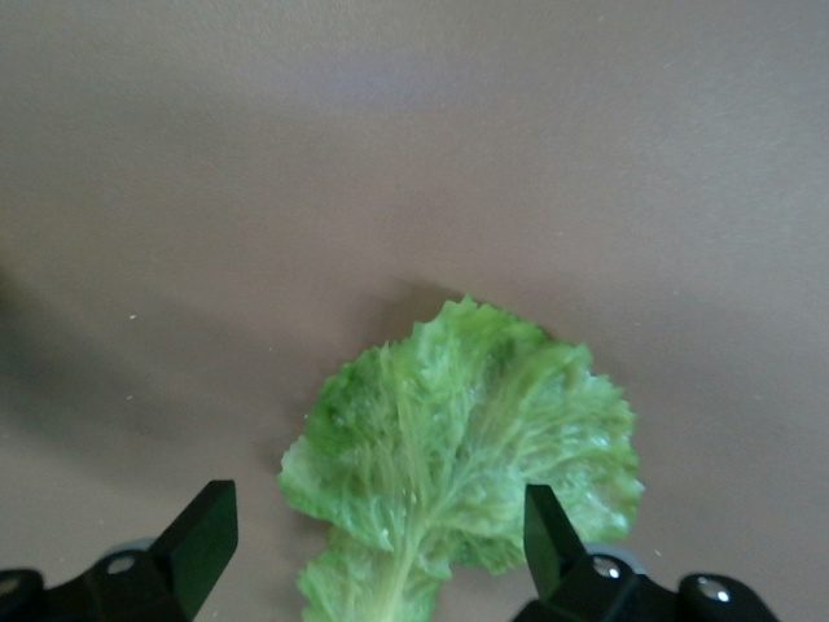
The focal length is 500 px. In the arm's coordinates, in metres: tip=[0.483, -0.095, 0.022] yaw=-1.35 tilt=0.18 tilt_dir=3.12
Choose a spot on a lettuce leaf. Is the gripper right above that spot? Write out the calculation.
Lettuce leaf: pixel (419, 452)
Where the gripper would land: (388, 466)
Gap right in the image: about 0.011 m
Gap up in the image: about 0.006 m
Image right, in the arm's axes = (cos(yaw), sin(yaw)) = (cos(-1.35), sin(-1.35)) = (0.219, -0.976)
Image up, in the arm's axes = (-sin(yaw), cos(yaw)) = (0.976, 0.219)
Move = gap right * image right + gap up * image up = 0.011 * (0.219, -0.976) + 0.006 * (0.976, 0.219) = (0.008, -0.009) m
Target = tip + move = (0.483, -0.095) + (0.008, -0.009) = (0.491, -0.104) m
Length of the move = sqrt(0.008^2 + (-0.009)^2) = 0.012 m
Lined up (within 0.02 m)? 0.012 < 0.02, so yes
